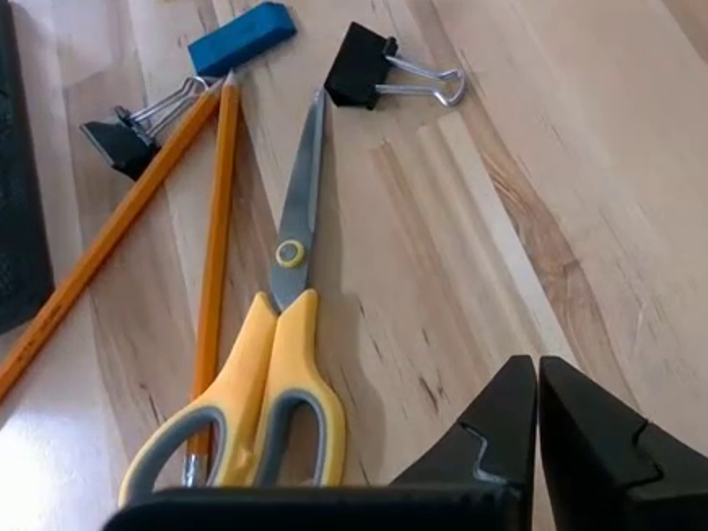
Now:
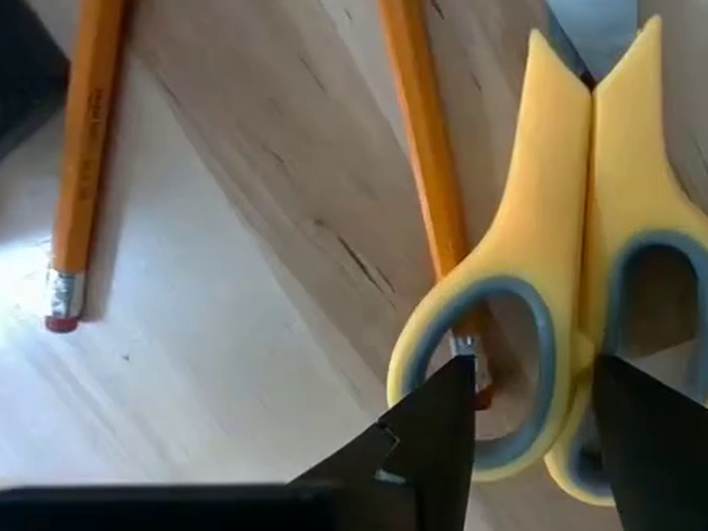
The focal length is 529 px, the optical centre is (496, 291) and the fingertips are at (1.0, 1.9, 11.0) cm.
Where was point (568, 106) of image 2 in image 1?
[263, 323]
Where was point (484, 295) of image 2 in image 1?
[205, 425]
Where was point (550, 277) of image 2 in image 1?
[234, 410]
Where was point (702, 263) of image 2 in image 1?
[318, 409]
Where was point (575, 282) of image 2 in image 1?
[250, 416]
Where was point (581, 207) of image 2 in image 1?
[262, 375]
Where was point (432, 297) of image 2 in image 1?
[170, 420]
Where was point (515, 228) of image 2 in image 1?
[223, 381]
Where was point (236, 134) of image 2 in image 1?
[120, 335]
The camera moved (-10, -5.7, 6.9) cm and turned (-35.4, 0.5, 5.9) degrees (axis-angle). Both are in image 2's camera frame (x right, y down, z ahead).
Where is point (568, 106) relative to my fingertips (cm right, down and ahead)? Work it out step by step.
In image 1: (263, 323)
Lens distortion: small
Corrected for the turn = (263, 323) rotated by (35.4, -0.5, -5.9) degrees = (206, -7)
Shift in x = 206 - 568 = -362 px
Pixels from centre = 206 - 496 = -290 px
Depth = (focal length * move right - pixels from centre * move ahead) / shift = (529 * (-10) - (-290) * 6.9) / (-362) = (-5290 - (-2001)) / (-362) = -3289 / (-362) = 9.1 cm
Right of the camera = (x - centre x) * depth / focal length = (568 - 496) * 9.1 / 529 = 1.2 cm
Down from the camera = (y - centre y) * depth / focal length = (106 - 291) * 9.1 / 529 = -3.2 cm
From the fingertips = (right, down, depth) - fingertips = (1.2, -3.2, 9.1) - (1.0, 1.9, 11.0) = (0.2, -5.1, -1.9) cm
Is that point where the fingertips would close? no
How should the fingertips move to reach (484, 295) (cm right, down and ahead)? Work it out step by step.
In image 1: (205, 425)
Lens distortion: small
Corrected for the turn = (205, 425) rotated by (35.4, -0.5, -5.9) degrees = (191, 118)
Shift in x = 191 - 484 = -293 px
Pixels from centre = 191 - 496 = -305 px
Depth = (focal length * move right - pixels from centre * move ahead) / shift = (529 * (-10) - (-305) * 6.9) / (-293) = (-5290 - (-2104.5)) / (-293) = -3185.5 / (-293) = 10.9 cm
Right of the camera = (x - centre x) * depth / focal length = (484 - 496) * 10.9 / 529 = -0.2 cm
Down from the camera = (y - centre y) * depth / focal length = (295 - 291) * 10.9 / 529 = 0.1 cm
From the fingertips = (right, down, depth) - fingertips = (-0.2, 0.1, 10.9) - (1.0, 1.9, 11.0) = (-1.2, -1.8, -0.1) cm
Is that point where the fingertips would close? maybe
